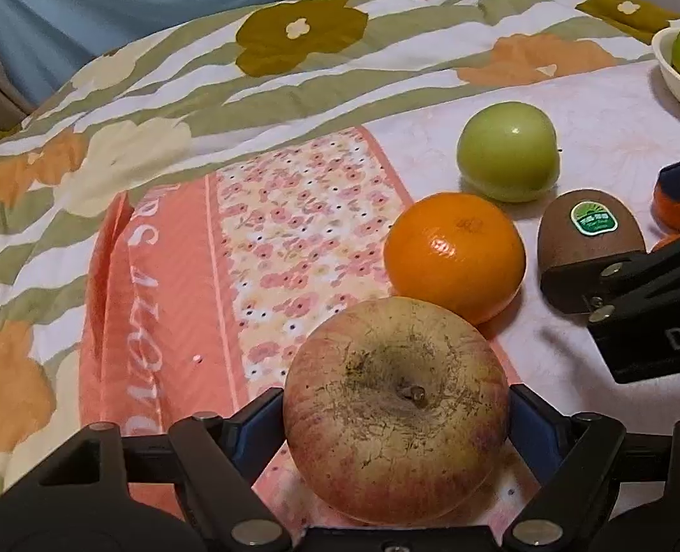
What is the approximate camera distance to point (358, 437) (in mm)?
117

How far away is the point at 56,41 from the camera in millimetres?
1138

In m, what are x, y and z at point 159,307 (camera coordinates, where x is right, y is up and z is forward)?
(-0.098, -0.016, 0.245)

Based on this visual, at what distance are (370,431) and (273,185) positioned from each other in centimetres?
21.3

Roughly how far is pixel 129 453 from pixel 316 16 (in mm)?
931

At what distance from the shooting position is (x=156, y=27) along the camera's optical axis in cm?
123.2

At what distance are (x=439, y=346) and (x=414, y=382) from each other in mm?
14

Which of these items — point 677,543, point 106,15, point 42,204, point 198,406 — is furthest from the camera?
point 106,15

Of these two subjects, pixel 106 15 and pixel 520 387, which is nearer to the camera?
pixel 520 387

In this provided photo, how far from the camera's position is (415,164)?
285 mm

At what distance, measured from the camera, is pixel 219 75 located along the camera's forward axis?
33.09 inches

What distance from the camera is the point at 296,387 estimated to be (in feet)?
0.44

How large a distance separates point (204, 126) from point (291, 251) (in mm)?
540

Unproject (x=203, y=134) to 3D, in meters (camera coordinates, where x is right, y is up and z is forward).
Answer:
(-0.216, 0.219, 0.703)

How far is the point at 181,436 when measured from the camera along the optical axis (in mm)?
97

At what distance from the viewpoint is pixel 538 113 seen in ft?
0.74

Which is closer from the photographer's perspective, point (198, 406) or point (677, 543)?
point (677, 543)

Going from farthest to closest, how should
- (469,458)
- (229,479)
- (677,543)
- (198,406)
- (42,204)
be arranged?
(42,204) > (198,406) > (469,458) > (229,479) > (677,543)

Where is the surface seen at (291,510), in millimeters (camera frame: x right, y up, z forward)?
(-21, -89, 167)

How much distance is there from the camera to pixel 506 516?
149 millimetres

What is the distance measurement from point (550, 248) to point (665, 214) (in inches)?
3.34

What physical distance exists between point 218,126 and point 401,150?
0.50 m

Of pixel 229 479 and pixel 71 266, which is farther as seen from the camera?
pixel 71 266
